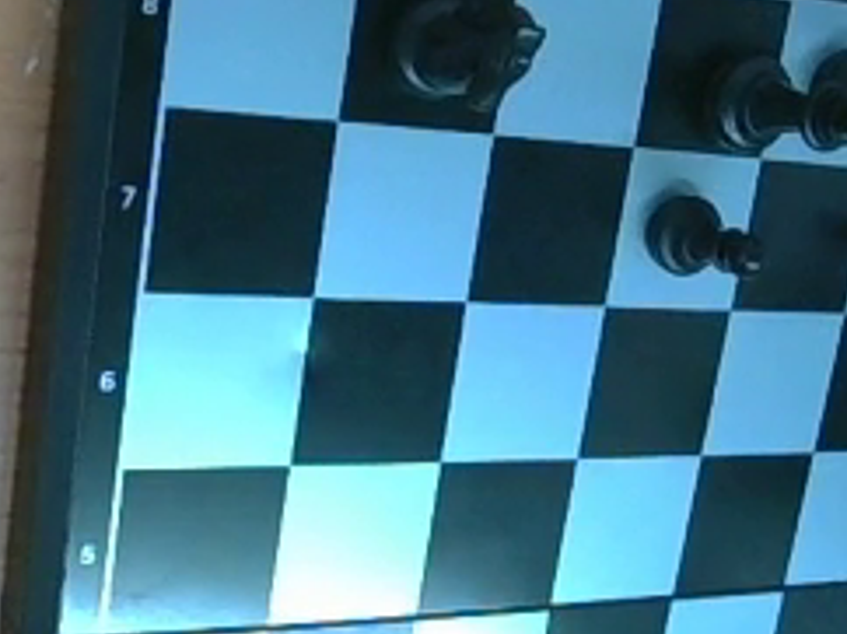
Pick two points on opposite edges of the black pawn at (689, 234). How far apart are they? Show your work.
Actual span ≈ 2.0 cm
Edge pixels: (645, 234), (747, 234)
Span in pixels = 747 - 645 = 102 px
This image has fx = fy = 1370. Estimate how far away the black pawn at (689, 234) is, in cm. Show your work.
Depth = focal length · actual span / span in pixels = 1370 · 2.0 / 102 = 26.9 cm
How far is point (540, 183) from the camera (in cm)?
25.6
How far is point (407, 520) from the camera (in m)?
0.262
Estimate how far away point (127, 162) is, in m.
0.225
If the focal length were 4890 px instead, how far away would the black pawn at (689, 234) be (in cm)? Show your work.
Depth = focal length · actual span / span in pixels = 4890 · 2.0 / 102 = 95.9 cm
